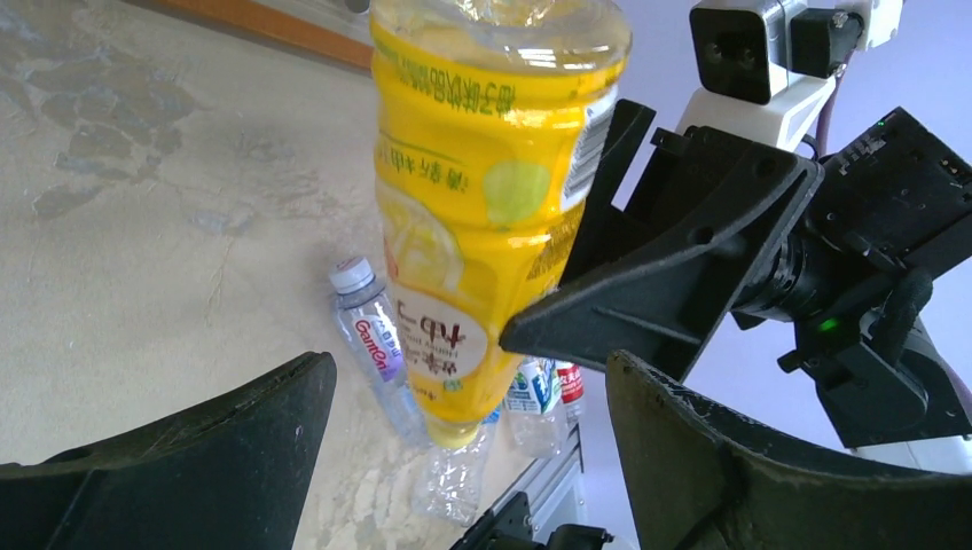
Report fingertip-to-white cap at (352, 274) range. Answer in inches. Answer in JSON. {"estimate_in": 9.9}
Report fingertip-to-yellow-labelled bottle at (498, 69) range. Answer in inches. Answer in JSON. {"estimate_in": 3.2}
